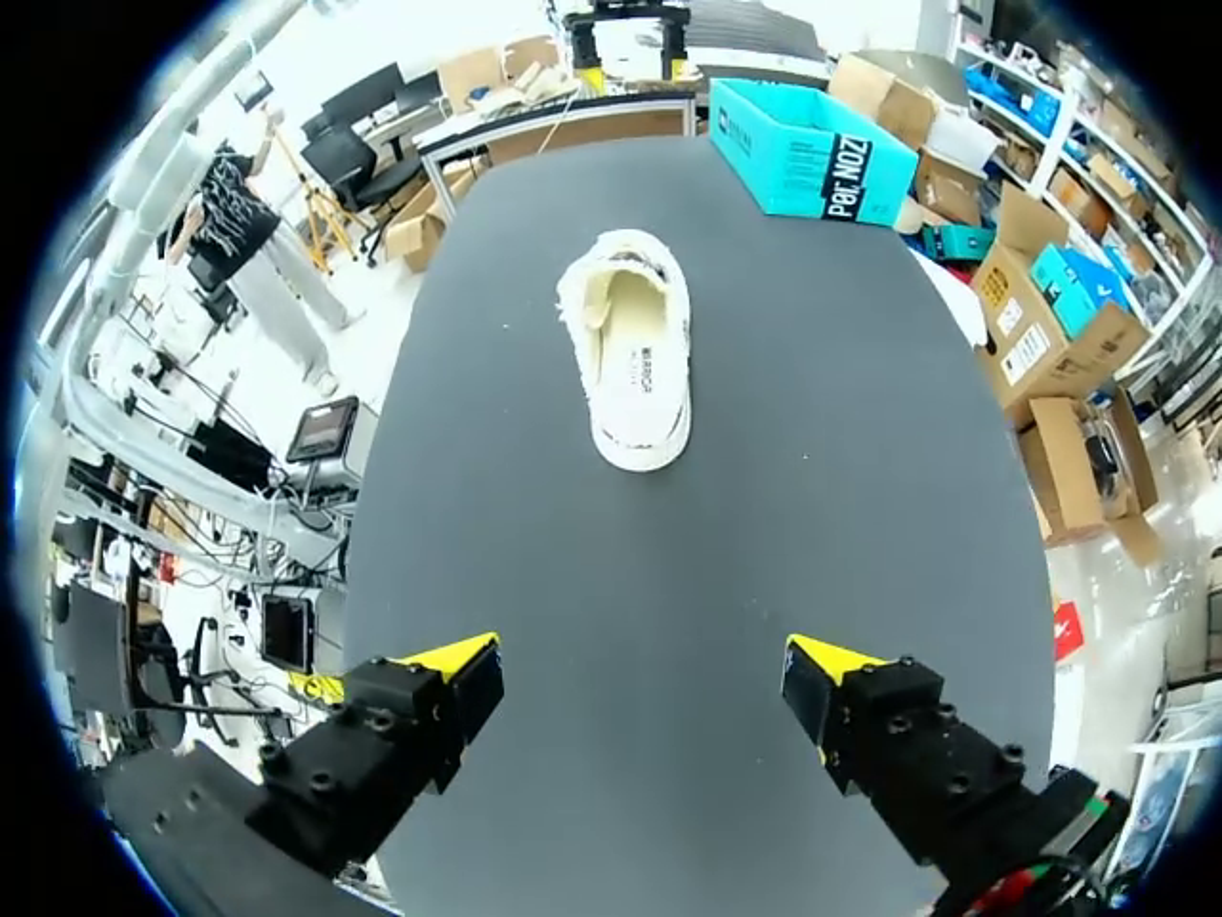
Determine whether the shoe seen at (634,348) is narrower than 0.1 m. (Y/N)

Y

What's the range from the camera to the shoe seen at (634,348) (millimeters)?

I'd say 336 mm.

